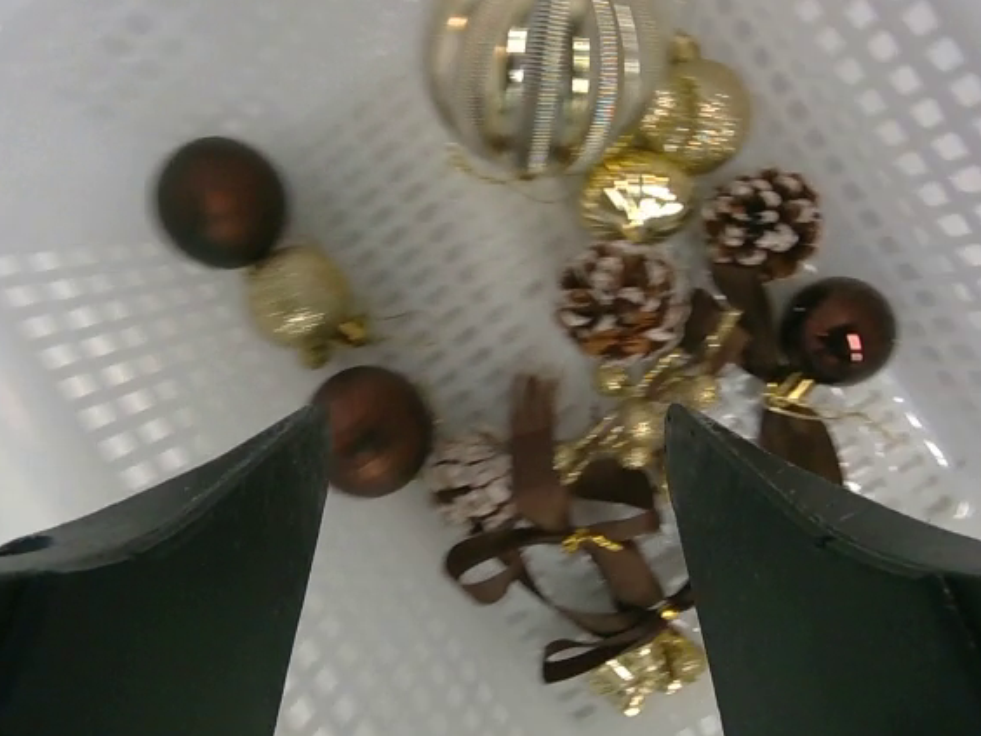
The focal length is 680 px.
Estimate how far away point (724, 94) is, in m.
0.22
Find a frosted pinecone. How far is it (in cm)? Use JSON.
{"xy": [760, 218], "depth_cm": 21.4}
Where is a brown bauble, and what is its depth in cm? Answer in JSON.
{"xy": [381, 423], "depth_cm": 23.0}
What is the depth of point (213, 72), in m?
0.23
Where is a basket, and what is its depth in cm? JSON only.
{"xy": [106, 366], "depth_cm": 20.5}
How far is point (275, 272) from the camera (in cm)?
23.8
